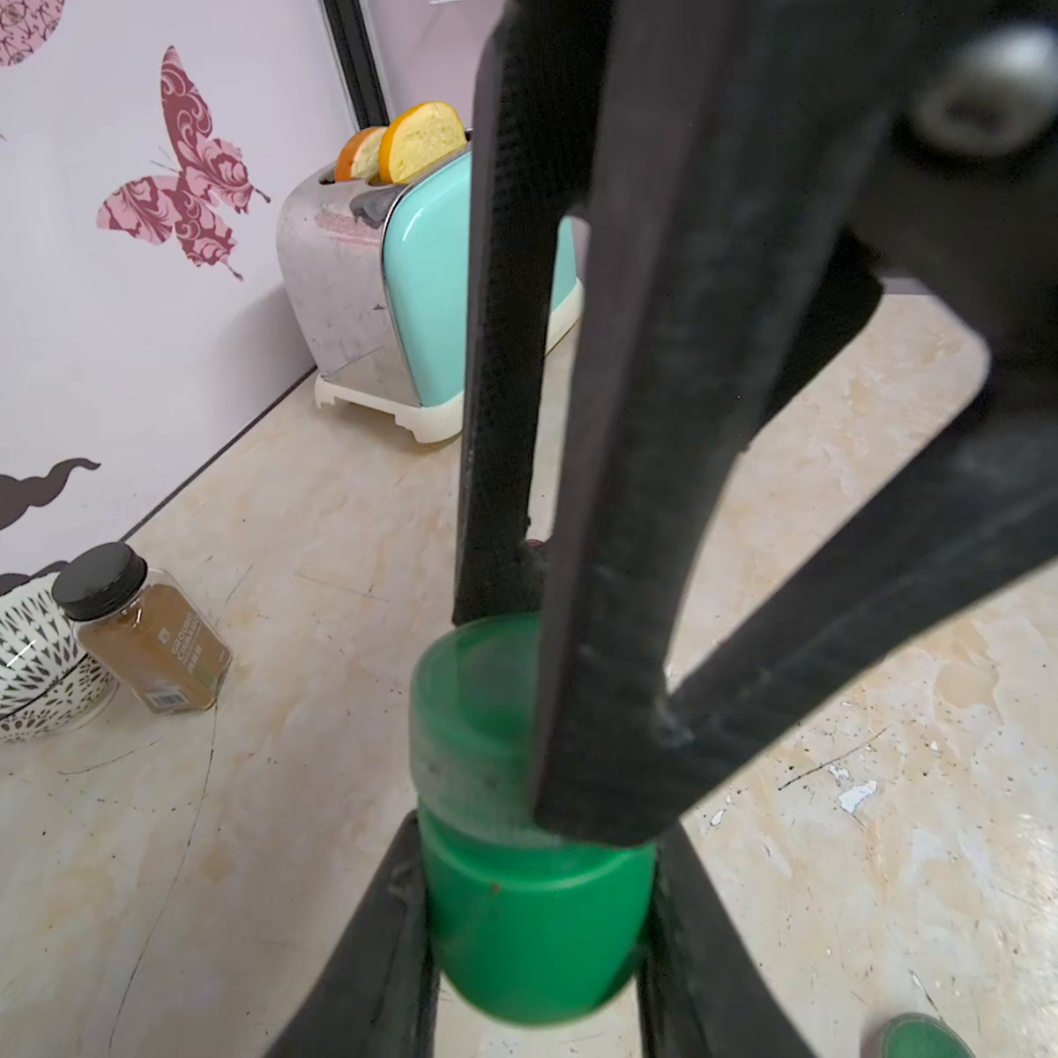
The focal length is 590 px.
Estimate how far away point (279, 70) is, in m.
0.65
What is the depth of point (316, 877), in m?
0.29
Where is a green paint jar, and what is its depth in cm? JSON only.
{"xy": [536, 901], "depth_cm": 6.9}
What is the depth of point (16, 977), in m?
0.28
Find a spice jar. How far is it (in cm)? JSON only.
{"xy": [143, 629], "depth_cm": 32.8}
